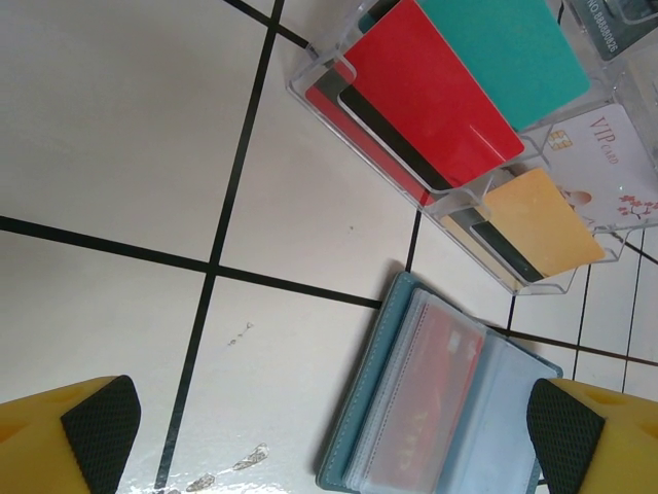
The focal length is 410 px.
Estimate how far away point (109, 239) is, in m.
0.132
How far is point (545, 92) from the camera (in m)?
0.166
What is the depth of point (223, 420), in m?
0.155
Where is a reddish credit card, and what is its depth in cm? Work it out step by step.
Location: (412, 76)
Endpoints: (395, 127), (467, 71)
Apparent size = sqrt((467 - 395)**2 + (127 - 71)**2) = 91 px
Physical size ~ 3.5 cm
Distance from the camera = focal length * physical size / apparent size = 410 * 3.5 / 91 = 15.8 cm
